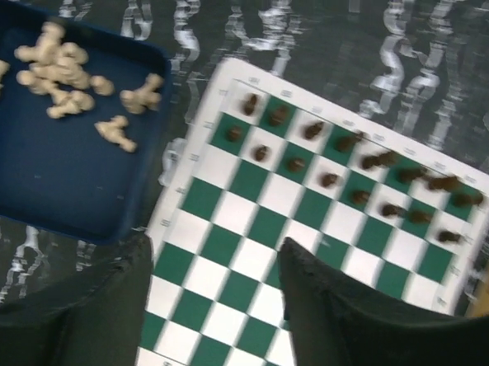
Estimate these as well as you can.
The forward offset of the dark blue tray at <30, 166> from the gripper's fingertips along the gripper's axis is 6.9 in.
Moving straight along its axis, the tool tip reaches the level of the board at <237, 204> after 6.1 in.
For the fingers to line up with the dark blue tray at <30, 166>, the hand should shift 7.5 in to the left.
The side offset from the fingertips to the board at <237, 204> works out to 0.8 in to the right.
